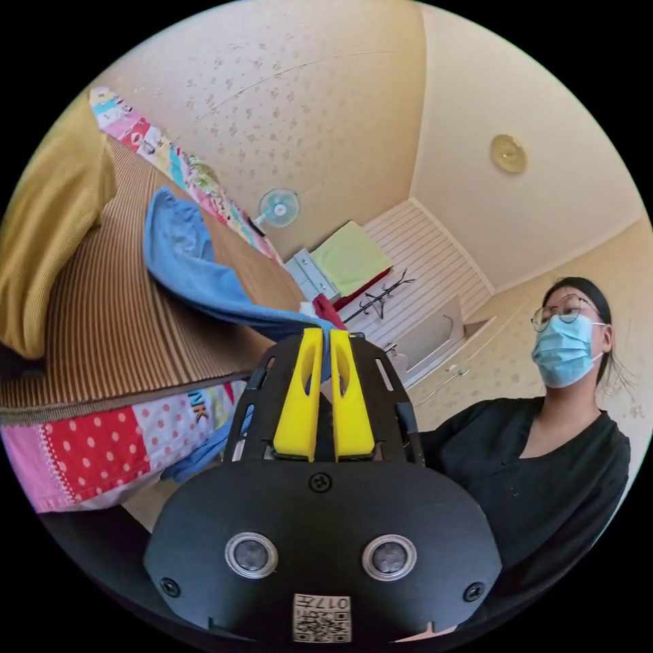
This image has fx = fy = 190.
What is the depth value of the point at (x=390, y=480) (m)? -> It's about 0.05 m away.
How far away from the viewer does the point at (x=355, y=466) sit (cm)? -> The point at (x=355, y=466) sits about 5 cm away.
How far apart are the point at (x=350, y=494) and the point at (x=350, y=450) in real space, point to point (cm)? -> ~2 cm
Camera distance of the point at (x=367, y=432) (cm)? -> I'd say 7 cm.
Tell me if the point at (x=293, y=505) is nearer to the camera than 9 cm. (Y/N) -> Y
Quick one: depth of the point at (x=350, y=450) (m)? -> It's about 0.06 m away.
